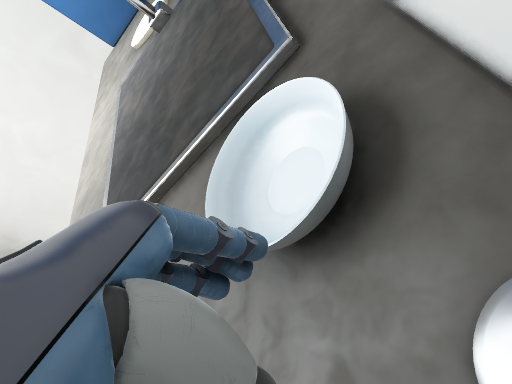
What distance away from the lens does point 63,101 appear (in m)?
2.707

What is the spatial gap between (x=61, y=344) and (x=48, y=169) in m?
3.440

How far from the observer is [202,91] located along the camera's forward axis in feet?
1.995

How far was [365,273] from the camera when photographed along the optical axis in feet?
0.933

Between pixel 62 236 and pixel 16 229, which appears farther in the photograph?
pixel 16 229

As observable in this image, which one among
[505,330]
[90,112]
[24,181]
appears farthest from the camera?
[24,181]

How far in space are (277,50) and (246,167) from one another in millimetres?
168

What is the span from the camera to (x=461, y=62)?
29.8 cm

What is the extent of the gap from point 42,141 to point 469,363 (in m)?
3.237

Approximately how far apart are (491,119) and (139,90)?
81.3 cm

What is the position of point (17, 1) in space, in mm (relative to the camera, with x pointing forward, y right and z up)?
(2241, -1420, 1135)

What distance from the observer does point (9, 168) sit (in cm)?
298.9

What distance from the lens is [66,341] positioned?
60 millimetres

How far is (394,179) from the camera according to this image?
0.982 ft

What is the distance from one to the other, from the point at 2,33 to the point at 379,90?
275.7 cm

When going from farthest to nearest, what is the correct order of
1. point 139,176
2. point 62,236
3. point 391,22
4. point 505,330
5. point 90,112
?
point 90,112 > point 139,176 > point 391,22 > point 505,330 > point 62,236

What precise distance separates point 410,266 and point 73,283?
24.0 centimetres

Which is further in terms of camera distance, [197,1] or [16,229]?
[16,229]

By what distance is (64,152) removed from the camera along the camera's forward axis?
117.67 inches

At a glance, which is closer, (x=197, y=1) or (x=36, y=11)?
(x=197, y=1)

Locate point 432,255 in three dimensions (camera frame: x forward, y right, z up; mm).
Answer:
(252, 118, -43)

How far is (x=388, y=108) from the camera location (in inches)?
13.16

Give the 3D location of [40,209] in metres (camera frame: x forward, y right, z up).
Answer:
(3.326, -1.905, -0.155)
